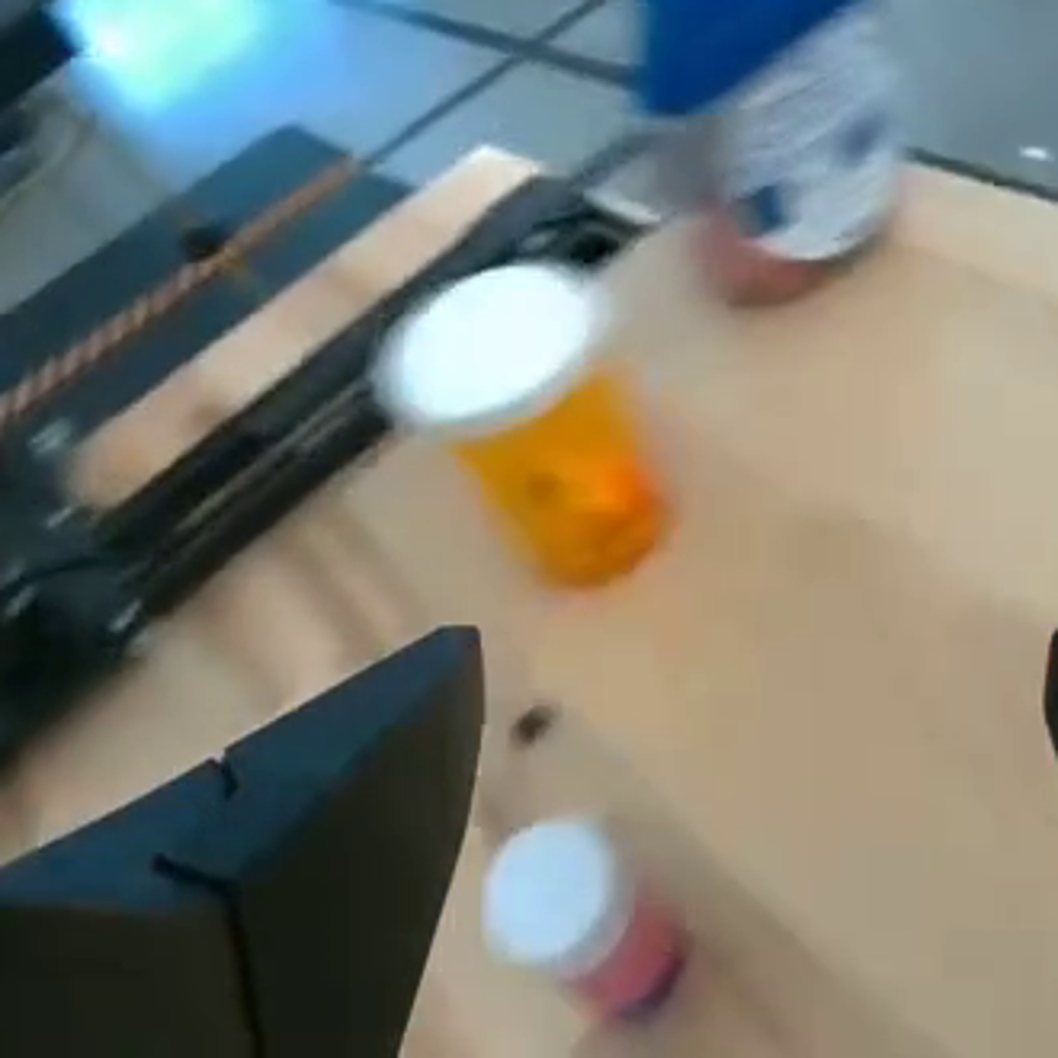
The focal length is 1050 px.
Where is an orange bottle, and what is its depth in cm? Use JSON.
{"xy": [543, 431], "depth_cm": 22.6}
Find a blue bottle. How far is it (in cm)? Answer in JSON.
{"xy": [764, 65], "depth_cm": 25.0}
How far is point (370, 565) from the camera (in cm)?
49.8
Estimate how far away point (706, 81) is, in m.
0.250
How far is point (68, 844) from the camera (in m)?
0.063
